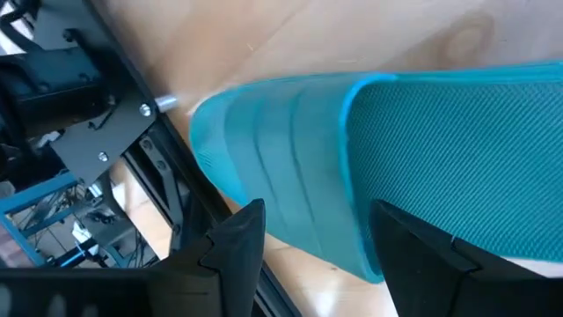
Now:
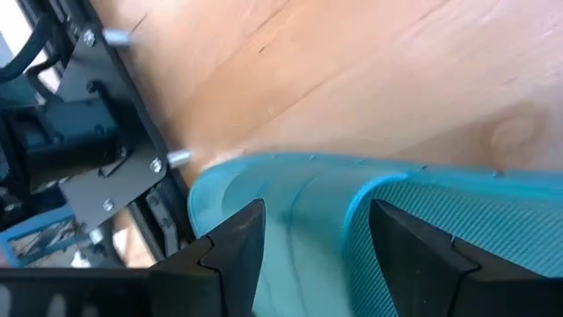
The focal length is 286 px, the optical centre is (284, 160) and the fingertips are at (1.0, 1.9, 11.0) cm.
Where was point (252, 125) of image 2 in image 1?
[233, 62]
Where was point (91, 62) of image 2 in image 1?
[63, 9]
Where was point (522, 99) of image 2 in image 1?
[471, 9]
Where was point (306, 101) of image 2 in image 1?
[283, 32]
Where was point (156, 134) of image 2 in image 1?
[141, 80]
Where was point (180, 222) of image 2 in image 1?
[175, 164]
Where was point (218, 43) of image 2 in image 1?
out of view
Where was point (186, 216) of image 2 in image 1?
[185, 152]
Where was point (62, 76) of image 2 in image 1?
[33, 27]
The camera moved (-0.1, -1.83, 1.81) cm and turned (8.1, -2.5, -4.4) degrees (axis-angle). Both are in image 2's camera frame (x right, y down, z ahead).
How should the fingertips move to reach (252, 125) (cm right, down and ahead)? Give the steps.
Same point in image 1: (233, 62)
Lens distortion: small
With the camera's turn undone = (233, 62) rotated by (-8.1, 2.5, 4.4) degrees = (253, 103)
Shift in y = 103 − 125 = -22 px
Pixels from centre = 103 − 160 = -57 px
Depth = (focal length × move down − pixels from centre × move ahead) ÷ shift = (286 × (-1.83) − (-57) × 1.81) ÷ (-22) = (-523.38 − (-103.17)) ÷ (-22) = -420.21 ÷ (-22) = 19.1 cm
Right of the camera = (x − centre x) × depth ÷ focal length = (252 − 284) × 19.1 ÷ 286 = -2.1 cm
Down from the camera = (y − centre y) × depth ÷ focal length = (125 − 160) × 19.1 ÷ 286 = -2.3 cm
Offset = (right, down, depth) − fingertips = (-2.1, -2.3, 19.1) − (1.0, 1.9, 11.0) = (-3.1, -4.2, 8.1) cm
Would closing now pinch that exact spot? no
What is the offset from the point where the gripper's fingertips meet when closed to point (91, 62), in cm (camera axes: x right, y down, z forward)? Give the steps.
Same point in image 1: (63, 9)
Lens distortion: small
With the camera's turn undone = (63, 9) rotated by (-8.1, 2.5, 4.4) degrees = (105, 47)
Shift in y = 47 − 62 = -15 px
Pixels from centre = 47 − 160 = -113 px
Depth = (focal length × move down − pixels from centre × move ahead) ÷ shift = (286 × (-1.83) − (-113) × 1.81) ÷ (-15) = (-523.38 − (-204.53)) ÷ (-15) = -318.85 ÷ (-15) = 21.3 cm
Right of the camera ≈ -14.6 cm
Down from the camera ≈ -7.4 cm
Offset = (right, down, depth) − fingertips = (-14.6, -7.4, 21.3) − (1.0, 1.9, 11.0) = (-15.6, -9.3, 10.3) cm
Would closing now pinch that exact spot? no
